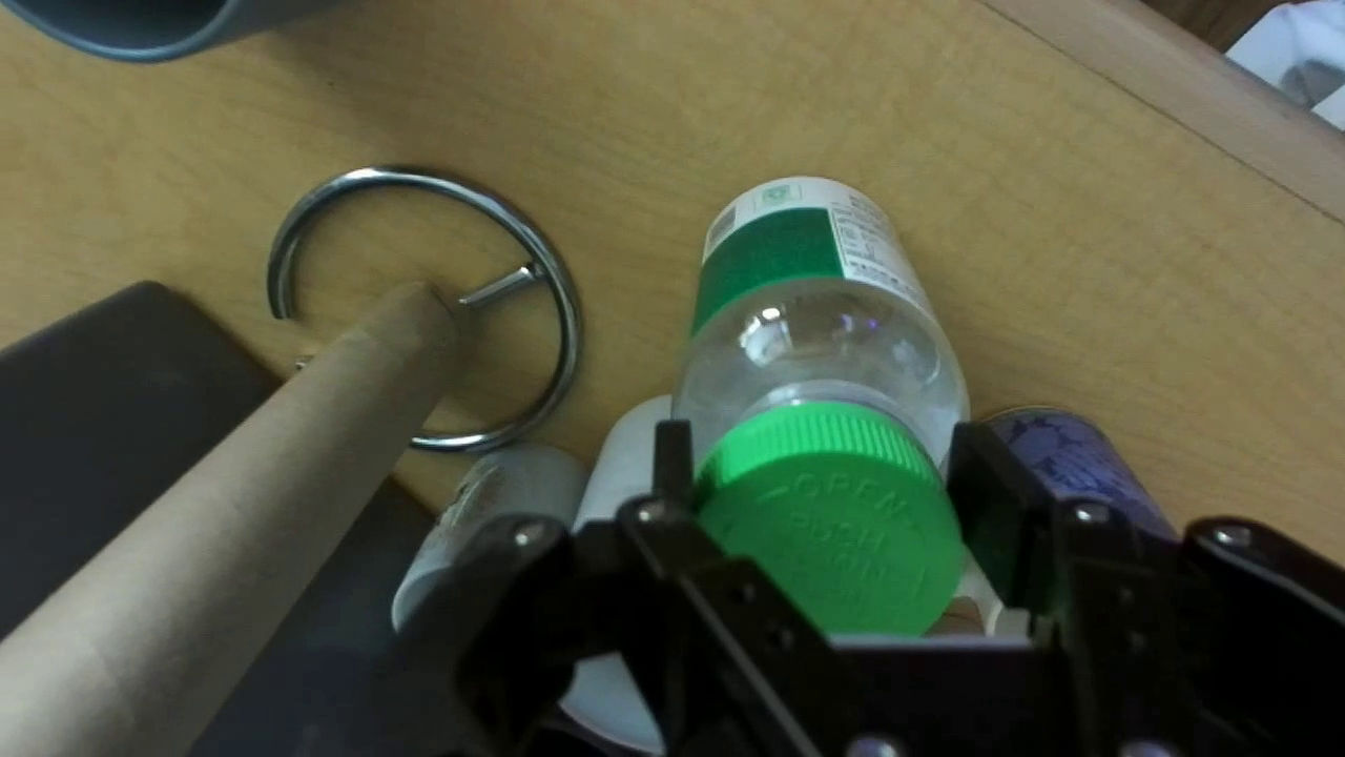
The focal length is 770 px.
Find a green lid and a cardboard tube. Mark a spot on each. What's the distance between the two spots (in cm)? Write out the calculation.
Green lid: pixel (820, 485), depth ~ 15.2 cm
Cardboard tube: pixel (138, 645), depth ~ 15.7 cm
Offset in the image plane ~ 14.1 cm
Depth offset = 15.7 - 15.2 = 0.5 cm
Total distance = sqrt(offset in the image plane**2 + depth offset**2) = sqrt(14.1**2 + 0.5**2) = 14.1 cm
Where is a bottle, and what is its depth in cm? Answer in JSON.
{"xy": [820, 397], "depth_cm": 17.1}
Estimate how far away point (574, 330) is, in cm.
32.0
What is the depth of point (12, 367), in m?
0.261
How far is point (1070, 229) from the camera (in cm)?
29.7
